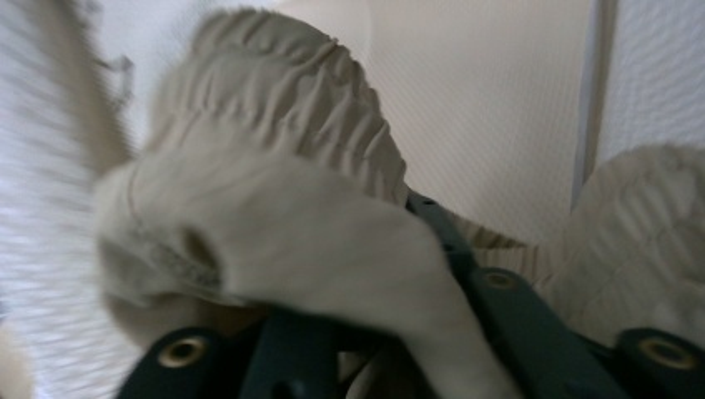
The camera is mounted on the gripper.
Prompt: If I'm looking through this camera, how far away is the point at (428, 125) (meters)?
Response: It's 0.224 meters away.

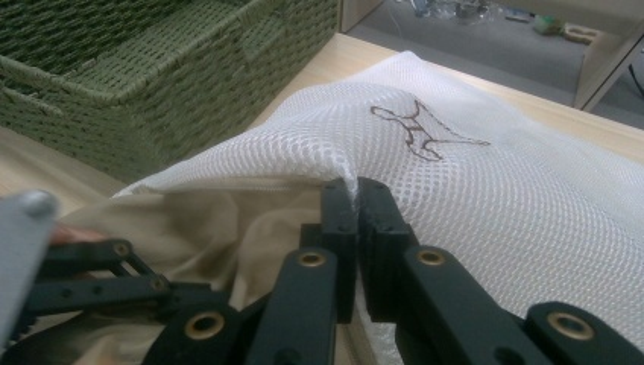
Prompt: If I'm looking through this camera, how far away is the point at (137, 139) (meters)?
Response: It's 0.252 meters away.

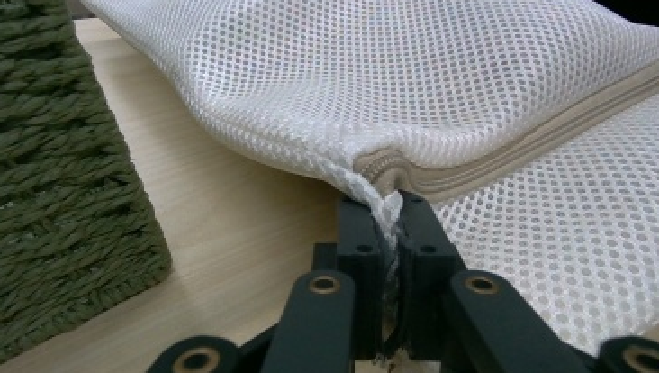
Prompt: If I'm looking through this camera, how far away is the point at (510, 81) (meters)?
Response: It's 0.165 meters away.

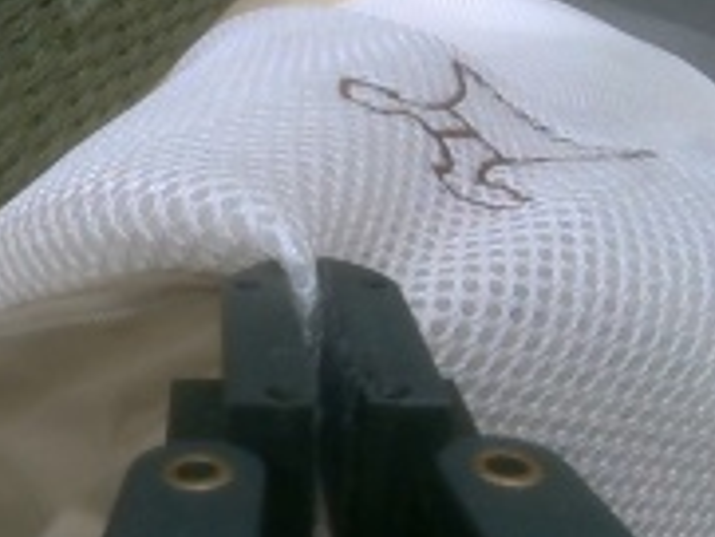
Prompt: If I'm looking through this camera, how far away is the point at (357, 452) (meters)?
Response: It's 0.080 meters away.

